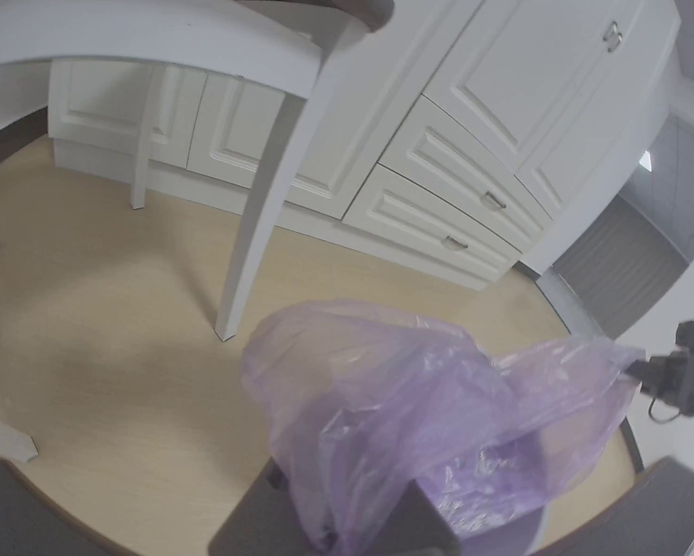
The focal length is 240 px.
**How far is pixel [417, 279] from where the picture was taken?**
Roughly 819 millimeters from the viewpoint.

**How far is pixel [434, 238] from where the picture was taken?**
Roughly 741 millimeters from the viewpoint.

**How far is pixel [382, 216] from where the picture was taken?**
Roughly 649 millimeters from the viewpoint.

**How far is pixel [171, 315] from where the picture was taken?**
Roughly 323 millimeters from the viewpoint.

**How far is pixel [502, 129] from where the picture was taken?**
Roughly 502 millimeters from the viewpoint.

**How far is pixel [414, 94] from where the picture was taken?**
Roughly 424 millimeters from the viewpoint.

